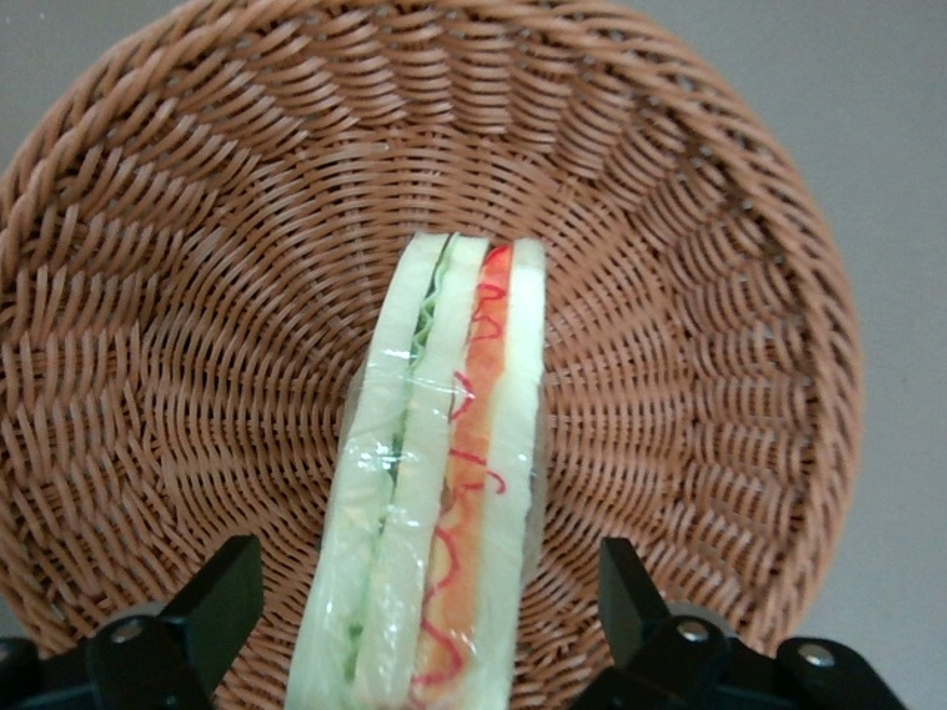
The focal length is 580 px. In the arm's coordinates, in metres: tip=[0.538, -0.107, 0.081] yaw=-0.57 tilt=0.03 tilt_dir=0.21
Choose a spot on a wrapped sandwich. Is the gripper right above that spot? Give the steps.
Wrapped sandwich: pixel (444, 503)
Spot straight below the gripper: (434, 546)
Gap right in the image ≈ 0.004 m
Gap up in the image ≈ 0.020 m
Image right, in the arm's axes = (cos(yaw), sin(yaw)) = (cos(-0.57), sin(-0.57)) = (0.842, -0.540)
Image up, in the arm's axes = (-sin(yaw), cos(yaw)) = (0.540, 0.842)
Move = gap right · image right + gap up · image up = 0.004 · (0.842, -0.540) + 0.020 · (0.540, 0.842) = (0.014, 0.015) m
Target = tip + move = (0.538, -0.107) + (0.014, 0.015) = (0.552, -0.092) m
Length of the move = √(0.014² + 0.015²) = 0.021 m
Lined up (within 0.02 m)? 0.021 ≥ 0.02, so no
